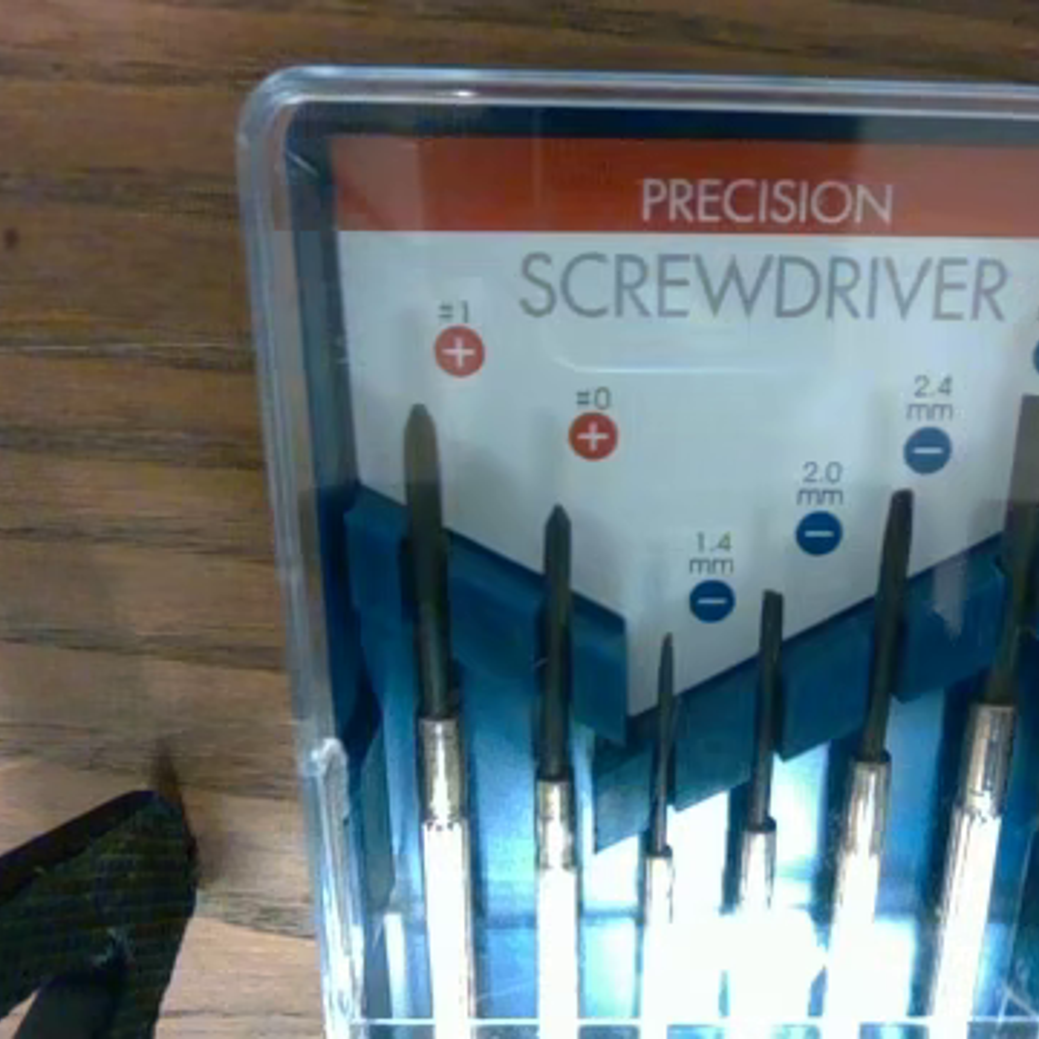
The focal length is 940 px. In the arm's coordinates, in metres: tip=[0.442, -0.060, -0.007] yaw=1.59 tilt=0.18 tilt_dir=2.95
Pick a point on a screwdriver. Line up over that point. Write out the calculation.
Screwdriver: at (974, 838)
Where the gripper would land: (643, 852)
Error right in the picture ≈ 0.032 m
Error up in the picture ≈ 0.003 m
Picture right, in the arm's axes = (cos(yaw), sin(yaw)) = (cos(1.59), sin(1.59)) = (-0.019, 1.000)
Picture up, in the arm's axes = (-sin(yaw), cos(yaw)) = (-1.000, -0.019)
Move = error right · picture right + error up · picture up = 0.032 · (-0.019, 1.000) + 0.003 · (-1.000, -0.019) = (-0.004, 0.032) m
Target = tip + move = (0.442, -0.060) + (-0.004, 0.032) = (0.438, -0.028) m
Length of the move = √((-0.004)² + 0.032²) = 0.032 m
Lined up already (within 0.02 m)? 0.032 ≥ 0.02, so no
